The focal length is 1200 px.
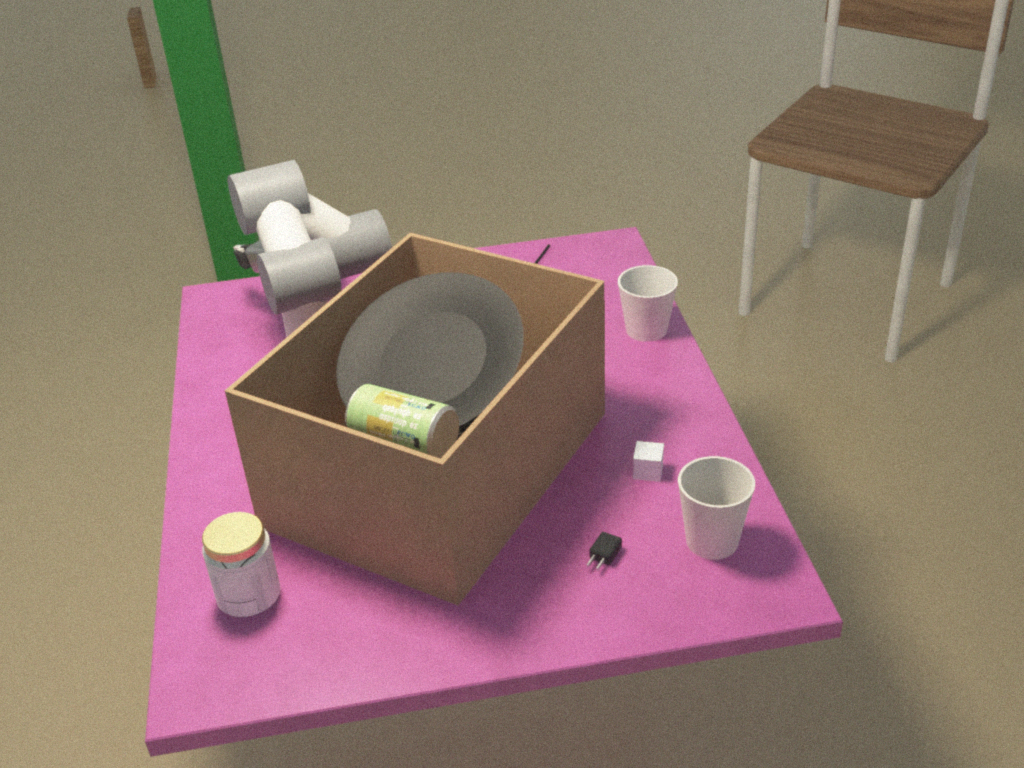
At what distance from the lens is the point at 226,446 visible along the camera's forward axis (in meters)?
1.673

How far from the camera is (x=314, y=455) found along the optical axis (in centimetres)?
139.1

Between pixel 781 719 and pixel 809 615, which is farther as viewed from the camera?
pixel 781 719

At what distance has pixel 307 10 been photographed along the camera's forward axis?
4.920 metres

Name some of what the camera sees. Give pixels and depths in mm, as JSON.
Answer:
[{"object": "plate", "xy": [435, 342], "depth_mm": 1532}, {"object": "charger", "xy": [604, 549], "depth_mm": 1453}]

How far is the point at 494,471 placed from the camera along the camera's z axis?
140.8cm

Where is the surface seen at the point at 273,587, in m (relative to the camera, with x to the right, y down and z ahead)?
(-0.281, 0.239, 1.418)

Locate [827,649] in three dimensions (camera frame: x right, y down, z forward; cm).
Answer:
(56.7, 47.7, 216.6)

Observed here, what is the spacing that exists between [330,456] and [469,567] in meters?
0.210

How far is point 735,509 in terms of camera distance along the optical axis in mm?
1394

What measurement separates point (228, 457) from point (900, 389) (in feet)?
5.535

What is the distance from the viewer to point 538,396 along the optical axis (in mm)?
1465

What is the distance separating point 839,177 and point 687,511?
1.463m

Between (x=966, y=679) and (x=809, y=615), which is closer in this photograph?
(x=809, y=615)

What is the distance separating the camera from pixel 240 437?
56.91 inches

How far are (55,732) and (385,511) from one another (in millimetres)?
1075

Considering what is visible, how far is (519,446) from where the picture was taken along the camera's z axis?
145.4 cm

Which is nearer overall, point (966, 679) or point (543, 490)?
point (543, 490)
